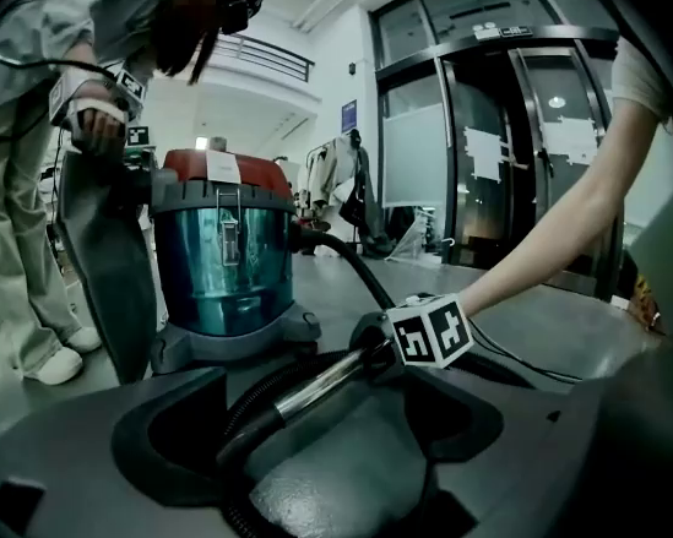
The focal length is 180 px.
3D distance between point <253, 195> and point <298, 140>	379.9 cm
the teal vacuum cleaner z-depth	26.8 cm
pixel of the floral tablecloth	Can't see any floral tablecloth
